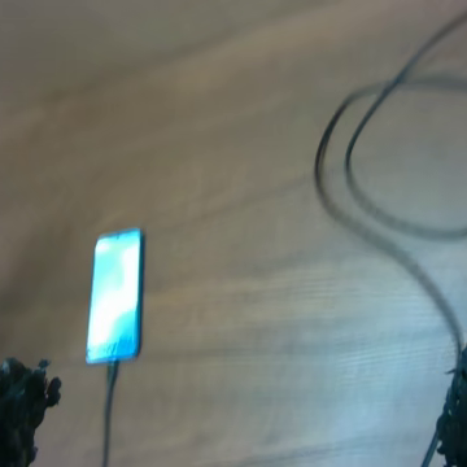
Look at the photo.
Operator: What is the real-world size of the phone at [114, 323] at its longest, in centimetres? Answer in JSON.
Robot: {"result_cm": 16.4}
